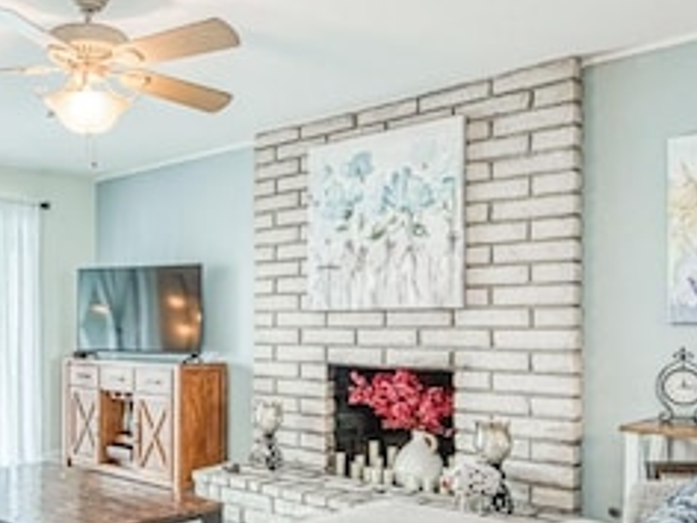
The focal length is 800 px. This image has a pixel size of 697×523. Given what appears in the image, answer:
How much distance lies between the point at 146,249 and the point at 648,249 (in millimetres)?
3458

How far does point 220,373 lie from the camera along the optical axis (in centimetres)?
524

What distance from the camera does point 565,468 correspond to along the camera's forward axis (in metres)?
3.95

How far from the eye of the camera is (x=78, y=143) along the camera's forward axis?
521 cm

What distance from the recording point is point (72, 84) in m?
2.71

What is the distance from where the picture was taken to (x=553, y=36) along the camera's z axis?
3.73 metres

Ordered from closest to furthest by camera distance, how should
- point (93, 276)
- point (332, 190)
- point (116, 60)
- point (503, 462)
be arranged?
point (116, 60), point (503, 462), point (332, 190), point (93, 276)

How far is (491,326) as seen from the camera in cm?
421

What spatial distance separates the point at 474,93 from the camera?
14.1ft

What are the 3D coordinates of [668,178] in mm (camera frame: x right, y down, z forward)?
(1318, -338, 3873)

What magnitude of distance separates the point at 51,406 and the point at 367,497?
2965 mm

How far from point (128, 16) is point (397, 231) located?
1977mm

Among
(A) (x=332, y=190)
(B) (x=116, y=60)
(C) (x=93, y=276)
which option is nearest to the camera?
(B) (x=116, y=60)

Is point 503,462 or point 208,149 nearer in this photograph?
point 503,462

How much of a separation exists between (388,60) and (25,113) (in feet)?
6.74

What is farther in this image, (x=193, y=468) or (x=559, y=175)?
(x=193, y=468)

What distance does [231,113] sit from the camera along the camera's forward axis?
15.4ft

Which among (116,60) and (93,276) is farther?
(93,276)

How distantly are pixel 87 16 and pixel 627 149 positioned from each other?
2.47 metres

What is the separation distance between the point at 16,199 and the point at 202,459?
2463 mm

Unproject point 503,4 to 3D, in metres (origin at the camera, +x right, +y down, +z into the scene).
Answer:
(0.54, -0.96, 3.31)

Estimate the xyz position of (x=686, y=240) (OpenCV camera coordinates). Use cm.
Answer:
(137, -7, 380)

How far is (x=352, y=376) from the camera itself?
185 inches
